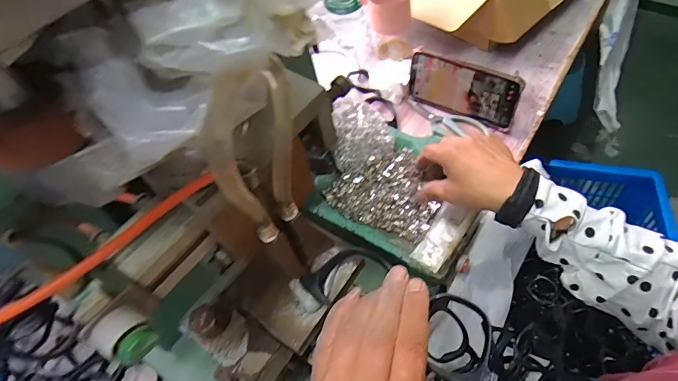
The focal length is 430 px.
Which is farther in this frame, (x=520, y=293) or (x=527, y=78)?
(x=520, y=293)

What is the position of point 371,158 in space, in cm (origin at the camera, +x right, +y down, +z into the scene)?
(4.0, -3.8, 49.7)

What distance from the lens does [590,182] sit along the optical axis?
3.047 ft

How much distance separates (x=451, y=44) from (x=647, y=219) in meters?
0.645

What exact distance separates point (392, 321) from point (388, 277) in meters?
0.033

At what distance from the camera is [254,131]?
0.218 metres

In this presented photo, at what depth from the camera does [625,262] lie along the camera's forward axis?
13.45 inches

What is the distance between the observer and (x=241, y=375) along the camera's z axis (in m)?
0.280

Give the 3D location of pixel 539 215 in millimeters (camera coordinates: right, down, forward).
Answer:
(178, 22, 356)

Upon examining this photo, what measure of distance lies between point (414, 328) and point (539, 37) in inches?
24.96

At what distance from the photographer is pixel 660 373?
248 mm

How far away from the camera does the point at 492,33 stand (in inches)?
26.79

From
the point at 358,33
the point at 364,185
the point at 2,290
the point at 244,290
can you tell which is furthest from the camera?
the point at 358,33

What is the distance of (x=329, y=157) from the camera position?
50.8 centimetres

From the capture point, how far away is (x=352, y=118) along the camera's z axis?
0.521 metres

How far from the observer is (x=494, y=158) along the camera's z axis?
39.2cm

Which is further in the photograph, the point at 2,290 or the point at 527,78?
the point at 527,78

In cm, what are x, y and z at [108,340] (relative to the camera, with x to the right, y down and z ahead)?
(-9.7, 6.4, 19.8)

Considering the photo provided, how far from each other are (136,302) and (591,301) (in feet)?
1.231

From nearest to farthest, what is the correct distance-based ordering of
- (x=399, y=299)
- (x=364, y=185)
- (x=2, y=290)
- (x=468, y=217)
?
(x=2, y=290)
(x=399, y=299)
(x=468, y=217)
(x=364, y=185)

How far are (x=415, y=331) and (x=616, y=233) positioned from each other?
23.2 cm

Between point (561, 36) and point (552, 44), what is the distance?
2.5 centimetres

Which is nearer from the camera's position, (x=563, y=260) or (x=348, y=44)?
(x=563, y=260)
